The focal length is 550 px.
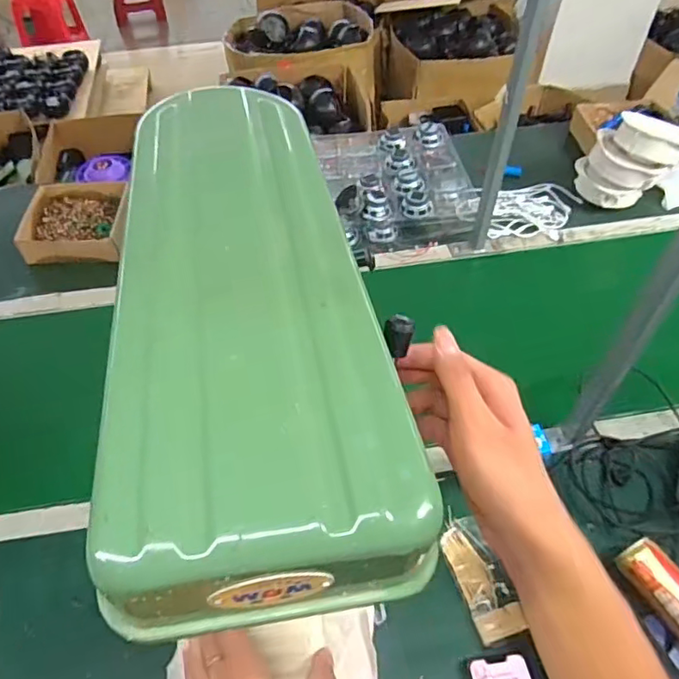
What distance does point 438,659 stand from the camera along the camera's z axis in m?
0.698

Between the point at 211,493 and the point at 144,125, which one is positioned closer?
the point at 211,493

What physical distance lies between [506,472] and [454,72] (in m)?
2.148

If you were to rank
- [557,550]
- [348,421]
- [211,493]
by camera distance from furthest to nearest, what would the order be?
[557,550], [348,421], [211,493]

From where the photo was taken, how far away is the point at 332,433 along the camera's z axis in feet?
0.771

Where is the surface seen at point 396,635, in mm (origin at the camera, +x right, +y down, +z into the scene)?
(66, 359, 715)

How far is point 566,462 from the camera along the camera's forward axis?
2.801ft

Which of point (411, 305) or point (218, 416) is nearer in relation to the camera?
point (218, 416)

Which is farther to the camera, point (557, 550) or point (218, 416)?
point (557, 550)

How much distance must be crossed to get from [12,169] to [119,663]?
183.8cm

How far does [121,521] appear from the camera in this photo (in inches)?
8.14

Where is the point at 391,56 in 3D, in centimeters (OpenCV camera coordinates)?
(22.8, -127.1, 240.4)

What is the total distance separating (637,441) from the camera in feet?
2.845

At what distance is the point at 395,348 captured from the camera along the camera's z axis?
1.178ft

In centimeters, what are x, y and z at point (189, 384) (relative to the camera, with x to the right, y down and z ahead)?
(-6.8, 2.0, 24.5)

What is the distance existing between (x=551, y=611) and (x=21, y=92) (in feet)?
9.149

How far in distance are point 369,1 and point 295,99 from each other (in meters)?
1.190

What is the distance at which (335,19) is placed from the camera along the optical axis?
2.158m

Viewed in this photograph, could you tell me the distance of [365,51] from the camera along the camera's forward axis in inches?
77.32

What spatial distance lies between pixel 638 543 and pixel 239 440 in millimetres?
680

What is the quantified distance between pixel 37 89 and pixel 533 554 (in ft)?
8.986

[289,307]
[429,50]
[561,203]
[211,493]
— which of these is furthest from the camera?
[429,50]

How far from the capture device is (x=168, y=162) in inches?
14.28
